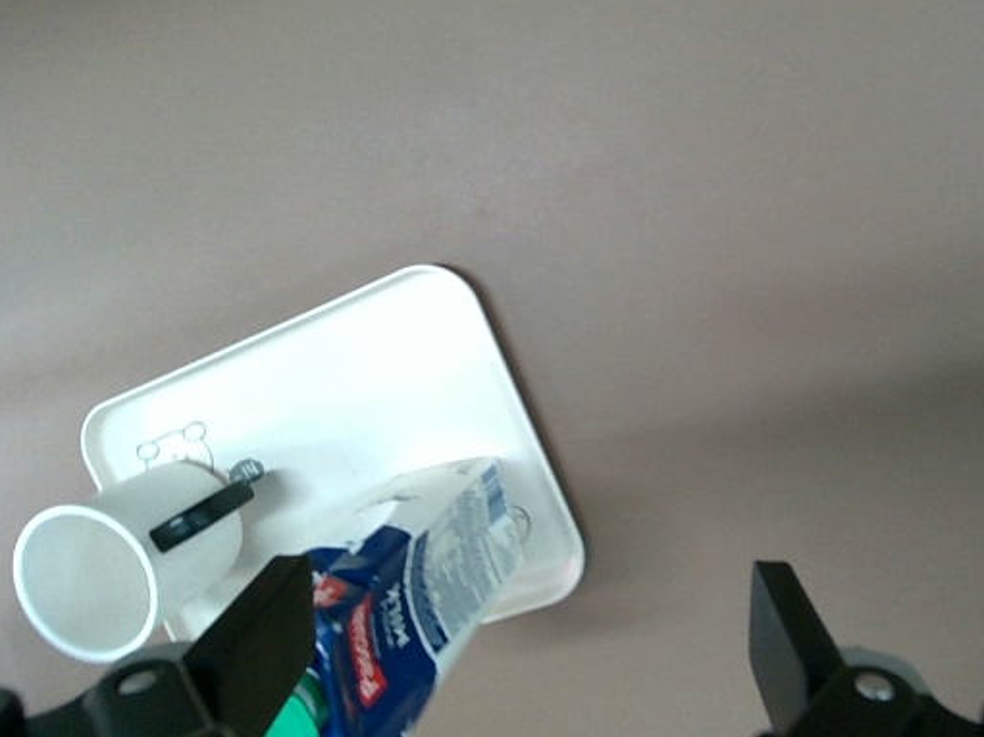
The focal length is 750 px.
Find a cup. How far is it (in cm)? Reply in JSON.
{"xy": [110, 564], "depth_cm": 49.0}
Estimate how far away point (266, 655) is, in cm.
12.7
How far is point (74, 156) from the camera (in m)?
0.484
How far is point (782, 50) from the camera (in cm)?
38.8
